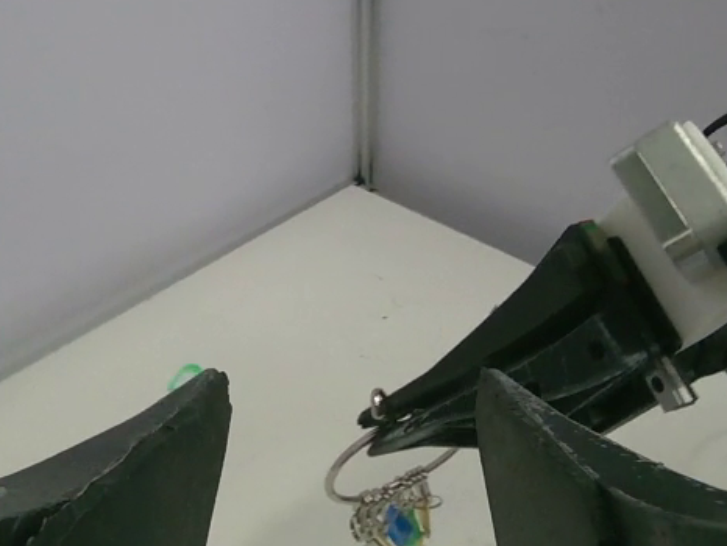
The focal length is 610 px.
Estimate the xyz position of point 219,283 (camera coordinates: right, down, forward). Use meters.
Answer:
(-0.197, 0.015, 0.835)

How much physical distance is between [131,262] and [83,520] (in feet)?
2.584

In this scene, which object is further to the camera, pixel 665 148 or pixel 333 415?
pixel 333 415

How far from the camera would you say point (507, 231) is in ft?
3.110

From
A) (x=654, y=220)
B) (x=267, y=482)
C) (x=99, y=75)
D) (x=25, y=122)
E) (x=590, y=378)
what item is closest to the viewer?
(x=654, y=220)

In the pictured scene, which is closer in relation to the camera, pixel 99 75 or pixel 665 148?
pixel 665 148

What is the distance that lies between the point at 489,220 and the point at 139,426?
89.9 centimetres

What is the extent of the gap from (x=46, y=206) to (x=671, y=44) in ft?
2.347

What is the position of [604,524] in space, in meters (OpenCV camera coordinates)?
(0.029, 0.030, 0.072)

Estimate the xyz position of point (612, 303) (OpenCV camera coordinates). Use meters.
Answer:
(0.091, 0.011, 0.225)

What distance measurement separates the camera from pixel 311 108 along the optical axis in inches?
37.20

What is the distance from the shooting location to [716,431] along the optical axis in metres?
0.633

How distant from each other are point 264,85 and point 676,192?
751 millimetres

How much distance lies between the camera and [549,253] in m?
0.240

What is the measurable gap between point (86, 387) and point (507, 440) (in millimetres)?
672

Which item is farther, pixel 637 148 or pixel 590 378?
pixel 590 378

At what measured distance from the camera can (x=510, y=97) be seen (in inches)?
33.22

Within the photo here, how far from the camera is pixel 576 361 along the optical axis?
226 millimetres

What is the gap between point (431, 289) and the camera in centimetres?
82.1

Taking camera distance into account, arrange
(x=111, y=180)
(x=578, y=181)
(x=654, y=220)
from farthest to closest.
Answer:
1. (x=578, y=181)
2. (x=111, y=180)
3. (x=654, y=220)

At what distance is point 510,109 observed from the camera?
2.796 ft

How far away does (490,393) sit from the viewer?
0.440ft

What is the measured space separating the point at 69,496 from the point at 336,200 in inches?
37.19
